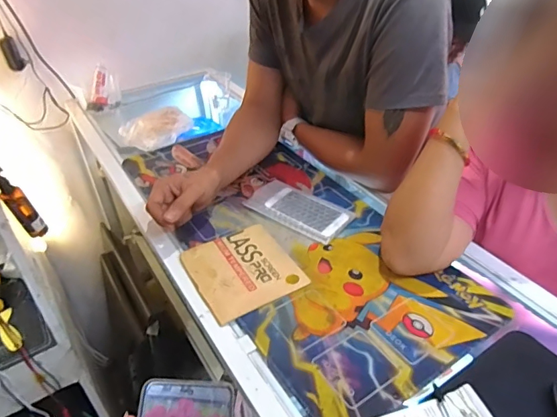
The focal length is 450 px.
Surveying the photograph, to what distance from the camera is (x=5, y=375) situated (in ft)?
2.858

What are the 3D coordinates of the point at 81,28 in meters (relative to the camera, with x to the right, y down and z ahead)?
(-0.468, -0.429, 1.099)

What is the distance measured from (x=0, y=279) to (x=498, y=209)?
102.6 centimetres

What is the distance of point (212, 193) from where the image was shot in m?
0.731

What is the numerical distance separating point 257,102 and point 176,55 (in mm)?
486

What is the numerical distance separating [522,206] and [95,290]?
1.269 m

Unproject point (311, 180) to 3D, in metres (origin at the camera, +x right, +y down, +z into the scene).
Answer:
(0.061, -0.051, 0.818)

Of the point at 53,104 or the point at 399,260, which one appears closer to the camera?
the point at 399,260

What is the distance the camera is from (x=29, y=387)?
914 millimetres

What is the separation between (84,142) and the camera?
1.197m

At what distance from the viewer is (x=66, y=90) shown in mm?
1135

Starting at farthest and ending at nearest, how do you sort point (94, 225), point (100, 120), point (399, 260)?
point (94, 225), point (100, 120), point (399, 260)

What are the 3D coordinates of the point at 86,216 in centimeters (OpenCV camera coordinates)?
(-55.3, 2.4, 132.4)

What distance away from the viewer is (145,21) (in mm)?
1167

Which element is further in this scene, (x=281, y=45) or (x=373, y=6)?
(x=281, y=45)

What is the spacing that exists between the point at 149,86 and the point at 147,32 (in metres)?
0.135

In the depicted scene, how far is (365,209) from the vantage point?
0.742 meters

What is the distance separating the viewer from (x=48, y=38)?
1.078 metres

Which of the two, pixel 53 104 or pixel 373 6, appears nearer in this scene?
pixel 373 6

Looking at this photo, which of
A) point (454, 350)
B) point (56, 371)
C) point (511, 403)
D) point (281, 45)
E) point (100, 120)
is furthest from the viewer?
point (100, 120)

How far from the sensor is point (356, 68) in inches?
27.70

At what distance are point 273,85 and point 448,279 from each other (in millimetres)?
513

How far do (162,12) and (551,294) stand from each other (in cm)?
108.1
